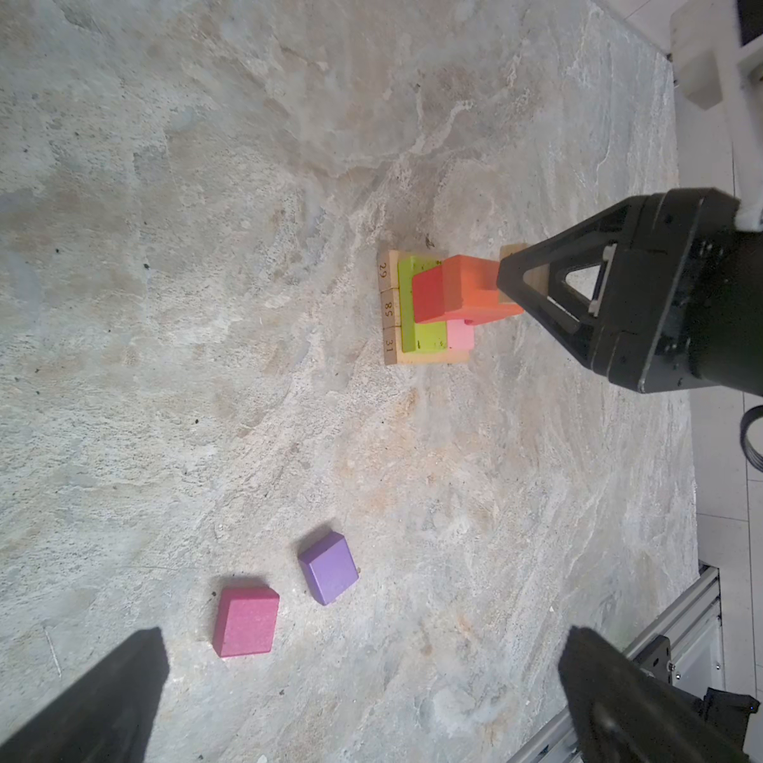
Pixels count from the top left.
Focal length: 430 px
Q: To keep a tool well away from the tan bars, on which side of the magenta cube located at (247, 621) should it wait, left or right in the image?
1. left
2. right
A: 1
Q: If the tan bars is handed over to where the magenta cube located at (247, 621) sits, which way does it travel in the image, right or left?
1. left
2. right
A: 1
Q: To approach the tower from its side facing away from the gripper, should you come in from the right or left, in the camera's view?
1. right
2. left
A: 1
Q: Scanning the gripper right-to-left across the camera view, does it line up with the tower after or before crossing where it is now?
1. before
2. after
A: 1
